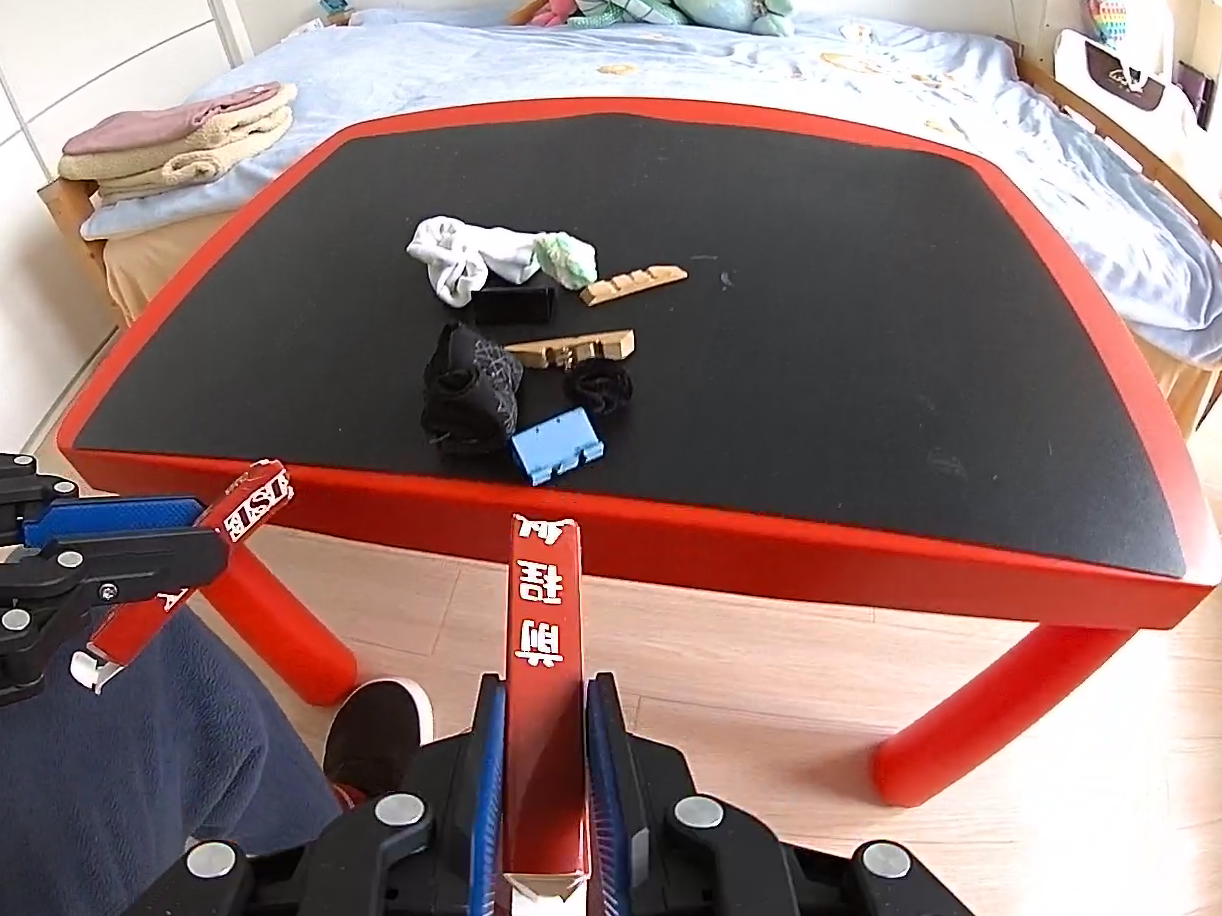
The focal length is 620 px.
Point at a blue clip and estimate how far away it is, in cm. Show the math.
Position in the image: (555, 444)
Endpoints: (515, 465), (595, 430)
Apparent span = √((595 - 515)² + (465 - 430)²) = 87 px
True span ≈ 3.5 cm
Depth = focal length · true span / apparent span = 620 · 3.5 / 87 = 24.9 cm
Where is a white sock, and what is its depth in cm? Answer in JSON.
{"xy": [469, 248], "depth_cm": 29.8}
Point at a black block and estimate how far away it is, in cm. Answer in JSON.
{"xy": [514, 302], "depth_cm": 29.5}
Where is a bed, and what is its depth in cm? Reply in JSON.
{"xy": [792, 65], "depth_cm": 78.4}
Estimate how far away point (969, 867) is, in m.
0.49
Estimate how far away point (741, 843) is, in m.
0.07
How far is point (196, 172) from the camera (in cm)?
67.0
